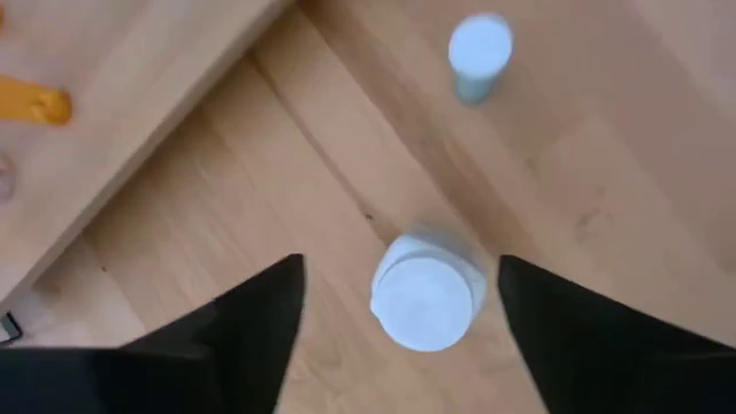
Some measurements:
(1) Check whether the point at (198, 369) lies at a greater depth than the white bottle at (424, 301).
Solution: no
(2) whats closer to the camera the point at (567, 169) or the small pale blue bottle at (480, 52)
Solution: the small pale blue bottle at (480, 52)
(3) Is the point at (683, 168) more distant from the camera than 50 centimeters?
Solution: no
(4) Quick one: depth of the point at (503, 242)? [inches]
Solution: 8.7 inches
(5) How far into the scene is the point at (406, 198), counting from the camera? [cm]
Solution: 23.2 centimeters
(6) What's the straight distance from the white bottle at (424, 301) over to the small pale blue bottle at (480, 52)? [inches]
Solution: 4.3 inches
